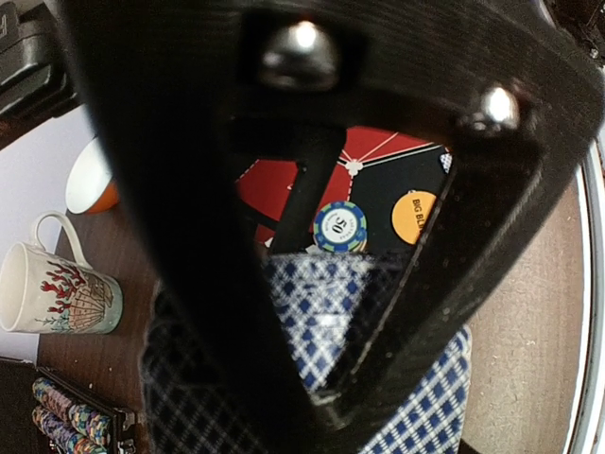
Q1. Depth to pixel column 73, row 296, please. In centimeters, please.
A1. 26.0 centimeters

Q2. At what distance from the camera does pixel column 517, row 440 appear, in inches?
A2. 7.3 inches

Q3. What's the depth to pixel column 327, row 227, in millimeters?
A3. 237 millimeters

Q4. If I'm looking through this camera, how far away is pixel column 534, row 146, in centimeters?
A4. 3.4 centimeters

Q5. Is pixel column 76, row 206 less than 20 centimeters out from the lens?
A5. no

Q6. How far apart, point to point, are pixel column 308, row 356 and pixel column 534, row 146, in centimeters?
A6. 4.4 centimeters

